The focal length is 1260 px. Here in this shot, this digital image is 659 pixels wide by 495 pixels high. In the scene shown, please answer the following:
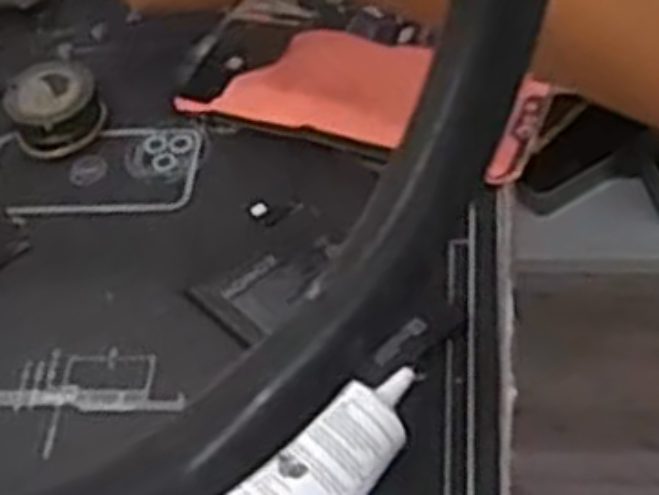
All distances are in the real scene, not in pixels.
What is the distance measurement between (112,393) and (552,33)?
20.3 cm

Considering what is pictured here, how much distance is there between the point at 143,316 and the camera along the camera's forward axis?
1.591 feet

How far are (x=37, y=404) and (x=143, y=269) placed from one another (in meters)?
0.07

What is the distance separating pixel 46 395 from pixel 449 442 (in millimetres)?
149

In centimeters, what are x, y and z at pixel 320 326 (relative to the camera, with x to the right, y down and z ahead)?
(-0.2, 1.4, 22.3)

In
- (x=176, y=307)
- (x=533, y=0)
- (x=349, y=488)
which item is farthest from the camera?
(x=176, y=307)

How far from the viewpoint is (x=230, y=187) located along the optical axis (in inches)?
20.67

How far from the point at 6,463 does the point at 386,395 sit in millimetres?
138

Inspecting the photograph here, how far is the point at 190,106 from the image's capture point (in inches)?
21.99

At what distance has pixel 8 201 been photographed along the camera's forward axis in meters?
0.53

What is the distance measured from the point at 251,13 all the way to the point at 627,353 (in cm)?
94.2

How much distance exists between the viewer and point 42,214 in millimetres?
527

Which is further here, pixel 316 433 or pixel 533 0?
pixel 316 433

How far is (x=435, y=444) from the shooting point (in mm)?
431

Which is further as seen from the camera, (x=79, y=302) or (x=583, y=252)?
(x=583, y=252)

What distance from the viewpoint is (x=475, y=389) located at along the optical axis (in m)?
0.45

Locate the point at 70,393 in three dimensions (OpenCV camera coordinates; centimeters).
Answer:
(-9.5, 5.3, 46.5)

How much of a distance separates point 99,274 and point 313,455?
5.56 inches

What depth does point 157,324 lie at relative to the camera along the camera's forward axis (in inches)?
18.92

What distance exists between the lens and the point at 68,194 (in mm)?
534

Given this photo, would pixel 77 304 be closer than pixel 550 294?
Yes

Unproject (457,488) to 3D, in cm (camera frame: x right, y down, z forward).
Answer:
(4.3, 8.1, 42.2)

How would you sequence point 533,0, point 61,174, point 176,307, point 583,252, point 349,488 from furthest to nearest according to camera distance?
point 583,252 → point 61,174 → point 176,307 → point 349,488 → point 533,0
